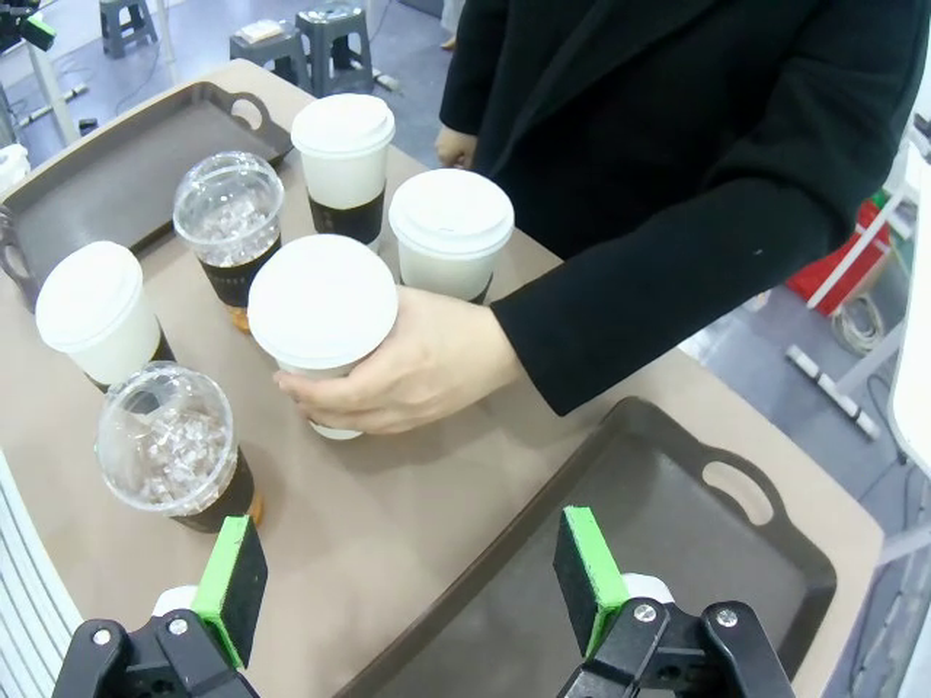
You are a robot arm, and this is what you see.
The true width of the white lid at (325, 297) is 8.9 cm.
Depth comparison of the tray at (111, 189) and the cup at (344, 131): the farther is the tray.
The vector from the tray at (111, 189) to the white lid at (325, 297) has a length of 50.6 cm.
